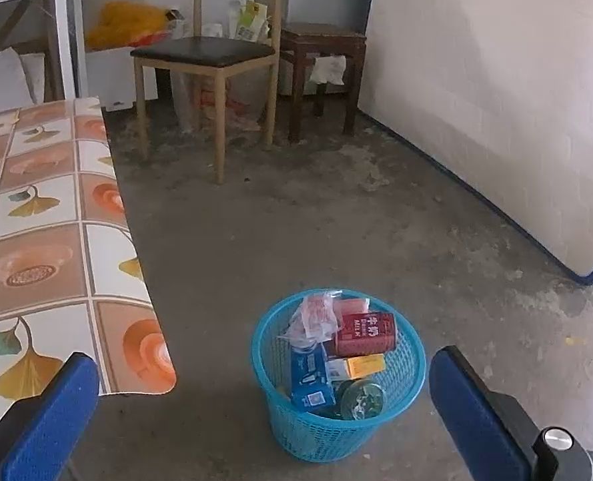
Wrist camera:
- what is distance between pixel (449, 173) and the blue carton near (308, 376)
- Approx. 1243 millimetres.
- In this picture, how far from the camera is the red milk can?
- Approx. 573 millimetres.
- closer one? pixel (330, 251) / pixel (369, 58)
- Pixel (330, 251).
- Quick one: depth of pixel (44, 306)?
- Approx. 234 millimetres.
